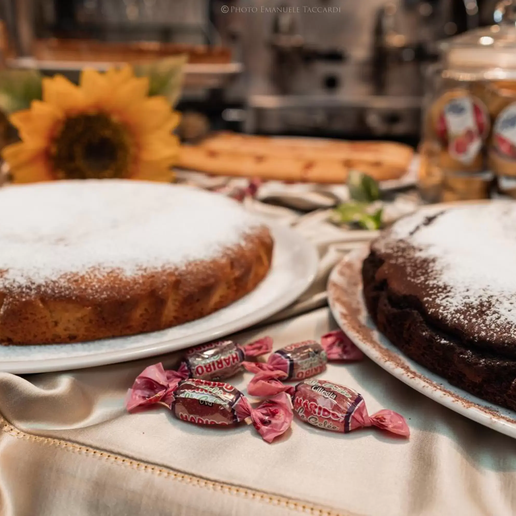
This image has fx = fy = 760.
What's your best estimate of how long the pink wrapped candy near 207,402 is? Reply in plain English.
Based on the photo, the length of the pink wrapped candy near 207,402 is estimated at 7.6cm.
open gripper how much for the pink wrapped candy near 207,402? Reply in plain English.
In reality, the pink wrapped candy near 207,402 is 2.0cm wide.
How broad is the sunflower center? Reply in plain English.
The sunflower center is approximately 6.1cm in width.
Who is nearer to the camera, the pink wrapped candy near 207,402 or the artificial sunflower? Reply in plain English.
The nearer to the camera, of the pink wrapped candy near 207,402 and the artificial sunflower, is the pink wrapped candy.
